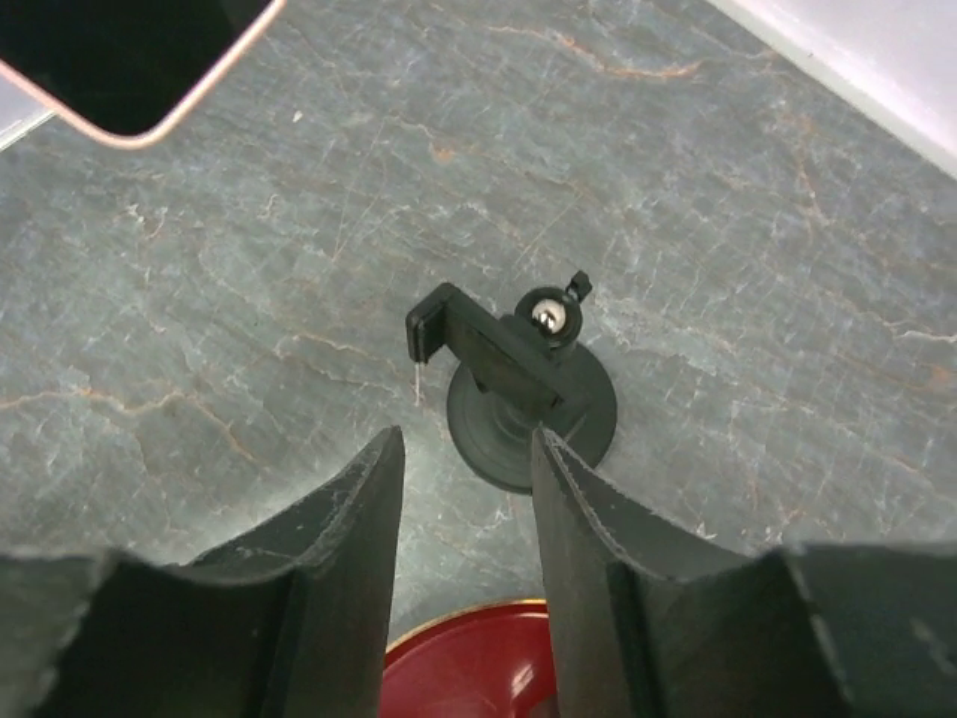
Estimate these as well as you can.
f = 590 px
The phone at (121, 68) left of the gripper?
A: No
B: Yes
B: Yes
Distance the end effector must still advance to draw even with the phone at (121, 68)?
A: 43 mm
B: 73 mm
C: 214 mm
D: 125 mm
B: 73 mm
